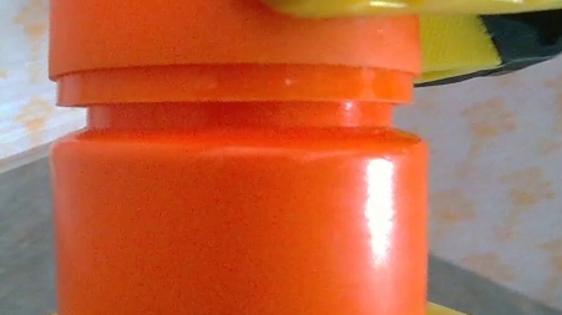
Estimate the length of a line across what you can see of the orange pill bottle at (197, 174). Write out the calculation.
Actual size: about 4.6 cm
Endpoints: (52, 174), (426, 174)
Size in the image = 426 - 52 = 374 px
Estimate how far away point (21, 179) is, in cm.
55.6
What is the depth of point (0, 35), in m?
0.546
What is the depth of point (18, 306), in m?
0.392
